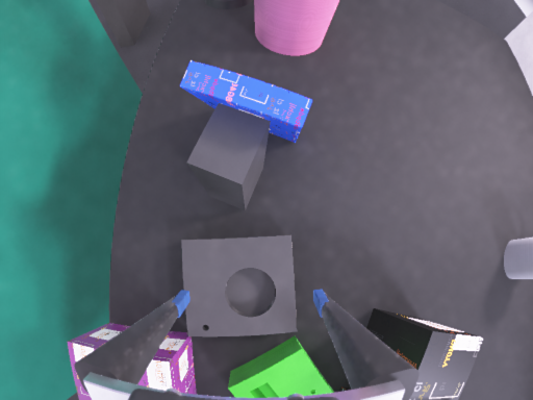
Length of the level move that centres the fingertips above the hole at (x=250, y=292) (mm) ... 10 millimeters
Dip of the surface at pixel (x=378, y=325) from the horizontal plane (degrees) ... 90 degrees
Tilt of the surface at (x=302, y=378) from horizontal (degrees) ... 0 degrees
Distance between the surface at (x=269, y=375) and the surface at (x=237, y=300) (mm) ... 80 millimeters
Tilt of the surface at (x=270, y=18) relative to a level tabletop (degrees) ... 87 degrees
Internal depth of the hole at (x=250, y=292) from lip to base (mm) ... 13 millimeters
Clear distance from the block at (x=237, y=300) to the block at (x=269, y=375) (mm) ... 13 millimeters
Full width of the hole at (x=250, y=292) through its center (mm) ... 48 millimeters
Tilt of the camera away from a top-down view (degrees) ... 12 degrees
